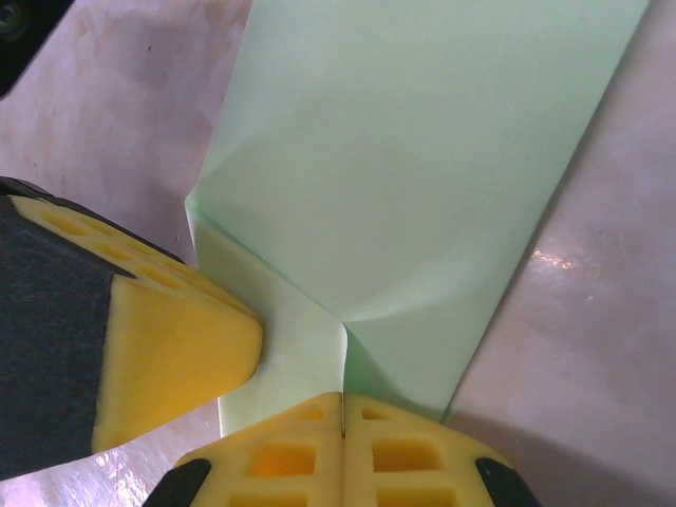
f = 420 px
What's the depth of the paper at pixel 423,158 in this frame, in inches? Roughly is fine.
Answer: 3
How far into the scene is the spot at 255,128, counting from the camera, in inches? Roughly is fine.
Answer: 5
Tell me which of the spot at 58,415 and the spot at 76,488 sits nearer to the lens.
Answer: spot at 58,415
